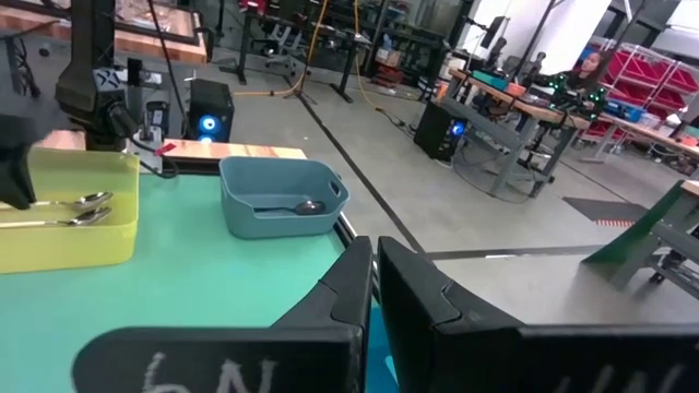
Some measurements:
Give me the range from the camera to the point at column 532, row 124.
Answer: 9.8 feet
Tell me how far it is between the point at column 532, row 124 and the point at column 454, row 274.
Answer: 5.6 feet
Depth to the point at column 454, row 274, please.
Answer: 6.7 feet
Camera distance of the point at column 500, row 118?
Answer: 11.6 feet
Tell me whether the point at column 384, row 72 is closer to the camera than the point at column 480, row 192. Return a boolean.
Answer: false
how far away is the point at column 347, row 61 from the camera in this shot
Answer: 15.7 feet
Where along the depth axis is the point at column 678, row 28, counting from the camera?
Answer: 15.5 feet
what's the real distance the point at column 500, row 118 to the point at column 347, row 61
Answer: 7.3 feet
